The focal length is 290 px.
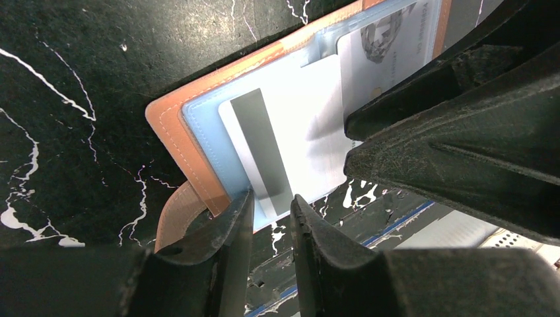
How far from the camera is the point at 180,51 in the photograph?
9.8cm

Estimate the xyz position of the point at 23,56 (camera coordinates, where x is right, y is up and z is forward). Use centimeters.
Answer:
(-6.9, 2.9, 7.8)

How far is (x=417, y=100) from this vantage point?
132 mm

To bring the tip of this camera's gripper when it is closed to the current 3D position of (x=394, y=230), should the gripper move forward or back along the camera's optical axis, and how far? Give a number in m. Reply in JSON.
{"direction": "forward", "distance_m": 0.164}

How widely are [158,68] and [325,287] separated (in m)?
0.087

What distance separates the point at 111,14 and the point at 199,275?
0.260 ft

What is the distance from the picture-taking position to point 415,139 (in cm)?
10.7

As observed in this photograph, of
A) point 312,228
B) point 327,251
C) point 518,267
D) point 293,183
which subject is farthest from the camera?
point 293,183

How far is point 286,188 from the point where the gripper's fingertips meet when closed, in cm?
1.3

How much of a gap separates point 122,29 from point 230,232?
7.0 centimetres

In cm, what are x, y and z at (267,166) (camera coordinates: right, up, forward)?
(-0.3, -0.2, 14.1)

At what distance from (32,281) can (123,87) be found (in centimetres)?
7.8

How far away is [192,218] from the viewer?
0.142 m

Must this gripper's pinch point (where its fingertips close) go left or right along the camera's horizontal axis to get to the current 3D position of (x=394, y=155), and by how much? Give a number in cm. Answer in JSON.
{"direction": "right", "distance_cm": 5.0}

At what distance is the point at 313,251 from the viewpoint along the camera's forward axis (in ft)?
0.242

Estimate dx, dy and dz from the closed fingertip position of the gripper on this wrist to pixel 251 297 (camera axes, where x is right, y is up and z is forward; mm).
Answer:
(-16, -93, 83)

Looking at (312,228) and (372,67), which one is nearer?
(312,228)

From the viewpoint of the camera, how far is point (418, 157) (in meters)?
0.111

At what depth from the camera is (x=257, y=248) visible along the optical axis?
19.4 cm

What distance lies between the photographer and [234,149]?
0.126 m

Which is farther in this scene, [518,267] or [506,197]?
[506,197]

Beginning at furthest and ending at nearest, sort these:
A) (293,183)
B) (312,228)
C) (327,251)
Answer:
(293,183) → (312,228) → (327,251)

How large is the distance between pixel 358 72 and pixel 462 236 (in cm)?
55.4

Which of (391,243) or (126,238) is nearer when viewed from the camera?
(126,238)

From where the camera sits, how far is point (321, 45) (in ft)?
0.388

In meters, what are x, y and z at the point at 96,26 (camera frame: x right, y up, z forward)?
(-0.052, 0.040, 0.082)
